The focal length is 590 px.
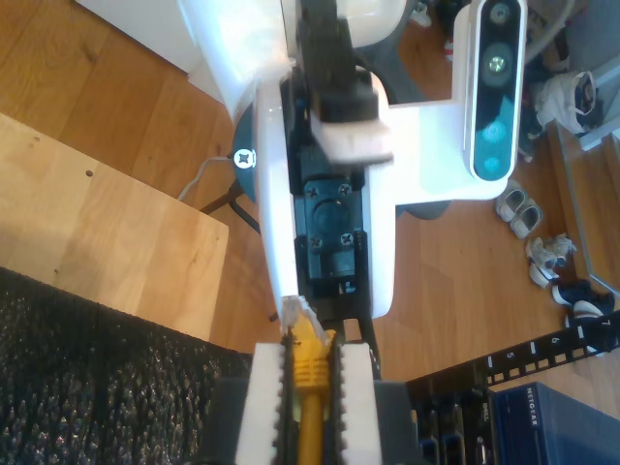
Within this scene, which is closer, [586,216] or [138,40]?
[138,40]

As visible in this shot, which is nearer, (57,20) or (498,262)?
(57,20)

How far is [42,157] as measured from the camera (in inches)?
24.67

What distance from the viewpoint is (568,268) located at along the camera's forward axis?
323.7 cm

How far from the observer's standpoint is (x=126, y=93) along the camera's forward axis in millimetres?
1761

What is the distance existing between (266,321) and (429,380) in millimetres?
1185

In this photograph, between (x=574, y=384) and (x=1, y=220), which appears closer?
(x=1, y=220)

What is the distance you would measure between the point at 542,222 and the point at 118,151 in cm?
245.9

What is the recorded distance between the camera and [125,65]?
180.0cm

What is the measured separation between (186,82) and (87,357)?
159.6cm

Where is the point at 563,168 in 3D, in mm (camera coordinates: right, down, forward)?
(1418, -359, 3424)

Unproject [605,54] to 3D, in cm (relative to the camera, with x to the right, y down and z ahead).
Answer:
(164.5, -100.2, 338.6)

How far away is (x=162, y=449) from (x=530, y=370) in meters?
0.31

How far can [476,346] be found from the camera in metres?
2.48

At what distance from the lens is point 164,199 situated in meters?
0.70

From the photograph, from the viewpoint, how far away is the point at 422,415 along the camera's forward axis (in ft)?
1.85

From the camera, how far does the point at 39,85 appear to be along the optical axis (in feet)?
5.18
